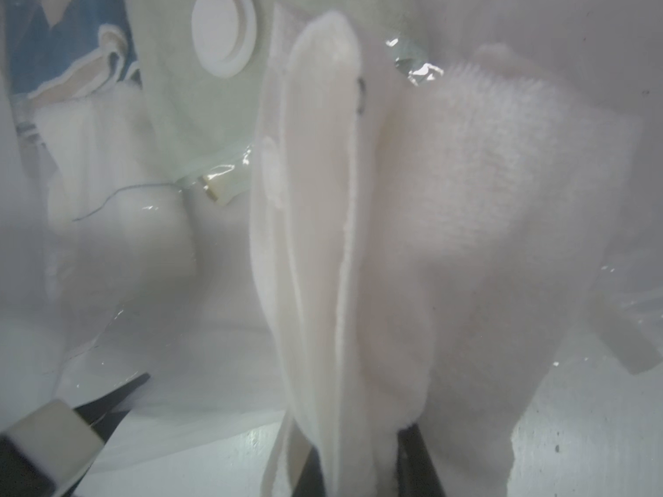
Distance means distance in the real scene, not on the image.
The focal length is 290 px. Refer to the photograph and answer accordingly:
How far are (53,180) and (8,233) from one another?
0.127 metres

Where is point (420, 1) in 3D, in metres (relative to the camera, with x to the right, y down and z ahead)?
(0.051, -0.131, 0.167)

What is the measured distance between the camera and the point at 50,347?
33.9 cm

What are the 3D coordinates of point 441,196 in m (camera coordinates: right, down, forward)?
(0.026, -0.012, 0.070)

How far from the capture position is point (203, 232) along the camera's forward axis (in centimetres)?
23.9

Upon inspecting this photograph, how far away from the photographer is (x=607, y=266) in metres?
0.142

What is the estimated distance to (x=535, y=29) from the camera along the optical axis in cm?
15.2

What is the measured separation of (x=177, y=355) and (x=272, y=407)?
101 mm

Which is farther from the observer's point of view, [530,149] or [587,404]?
[587,404]

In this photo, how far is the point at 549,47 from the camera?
0.491 feet

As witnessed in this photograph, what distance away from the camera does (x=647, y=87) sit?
0.135 metres

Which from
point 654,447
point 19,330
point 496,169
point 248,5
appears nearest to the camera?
point 496,169

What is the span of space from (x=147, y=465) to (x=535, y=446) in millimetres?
315

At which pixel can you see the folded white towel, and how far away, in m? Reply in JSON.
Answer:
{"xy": [477, 186], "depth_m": 0.070}

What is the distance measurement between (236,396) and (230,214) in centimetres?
13.3

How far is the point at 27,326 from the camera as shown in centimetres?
36.0

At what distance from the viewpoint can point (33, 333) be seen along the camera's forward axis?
1.160 feet
